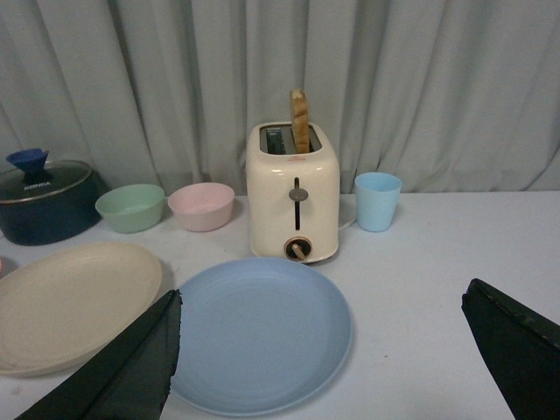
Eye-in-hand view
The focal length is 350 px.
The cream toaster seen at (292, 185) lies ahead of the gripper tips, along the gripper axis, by 329 mm.
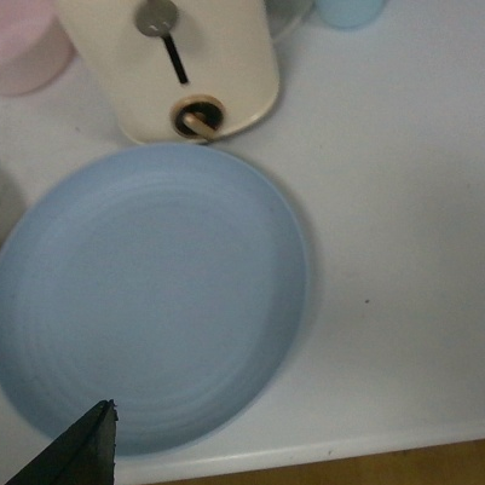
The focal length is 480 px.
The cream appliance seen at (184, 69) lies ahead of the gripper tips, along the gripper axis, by 257 mm.
